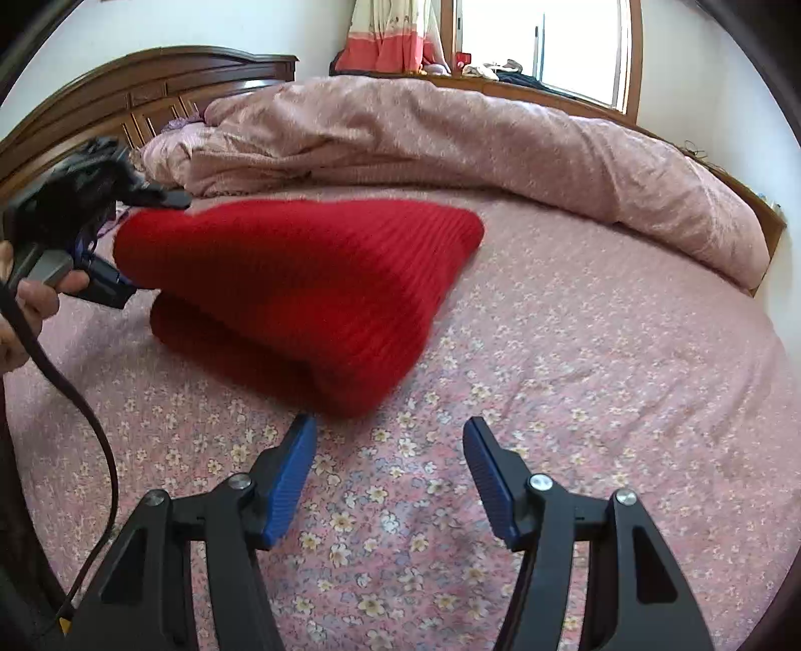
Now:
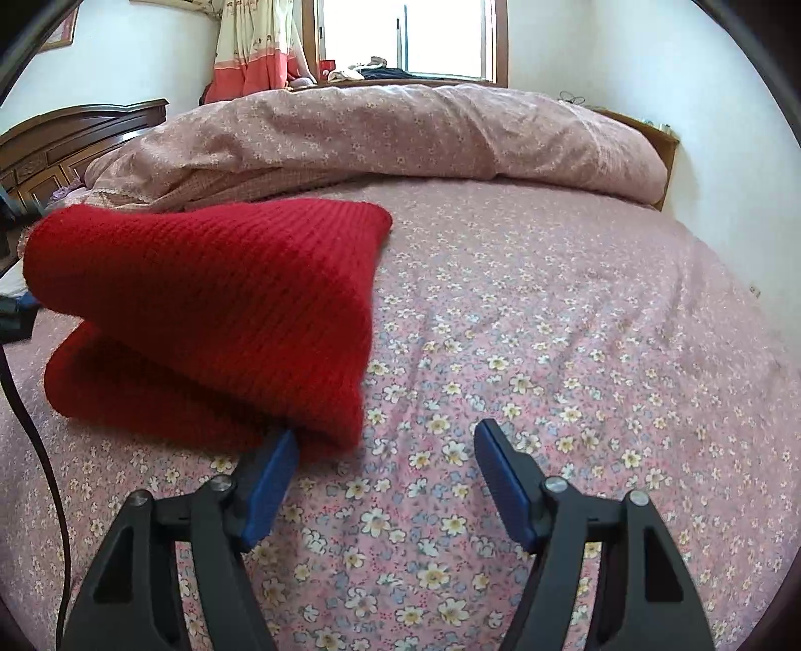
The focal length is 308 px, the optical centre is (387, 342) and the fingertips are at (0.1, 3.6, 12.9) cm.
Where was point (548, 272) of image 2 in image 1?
[642, 340]
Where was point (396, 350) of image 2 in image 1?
[500, 378]
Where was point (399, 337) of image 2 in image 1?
[504, 365]
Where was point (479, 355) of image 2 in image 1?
[567, 403]
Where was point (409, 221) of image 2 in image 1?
[532, 250]
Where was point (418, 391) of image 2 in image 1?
[510, 419]
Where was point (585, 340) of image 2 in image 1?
[653, 417]
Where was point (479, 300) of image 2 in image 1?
[578, 352]
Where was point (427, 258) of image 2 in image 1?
[541, 295]
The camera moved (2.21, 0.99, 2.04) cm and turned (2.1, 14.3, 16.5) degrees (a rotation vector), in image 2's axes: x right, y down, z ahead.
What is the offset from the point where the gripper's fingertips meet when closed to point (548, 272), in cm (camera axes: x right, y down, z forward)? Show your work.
Same point in image 1: (642, 340)
Lens distortion: too large to triangulate
Estimated depth ≈ 22.2 cm
Right of the camera ≈ 13.3 cm
Down from the camera ≈ -5.7 cm
From the fingertips = (right, down, depth) - fingertips = (13.3, -5.7, 22.2) - (0.1, 3.6, 12.9) = (13.2, -9.3, 9.3) cm
If I closed now, would that point be between the fingertips? no
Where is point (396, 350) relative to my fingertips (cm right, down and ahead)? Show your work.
Same point in image 1: (500, 378)
Lens distortion: too large to triangulate
Estimated depth ≈ 16.4 cm
Right of the camera = (x - centre x) · depth / focal length = (396 - 387) · 16.4 / 308 = 0.5 cm
Down from the camera = (y - centre y) · depth / focal length = (350 - 342) · 16.4 / 308 = 0.4 cm
From the fingertips = (right, down, depth) - fingertips = (0.5, 0.4, 16.4) - (0.1, 3.6, 12.9) = (0.4, -3.2, 3.5) cm
If I closed now, would that point be between the fingertips? no
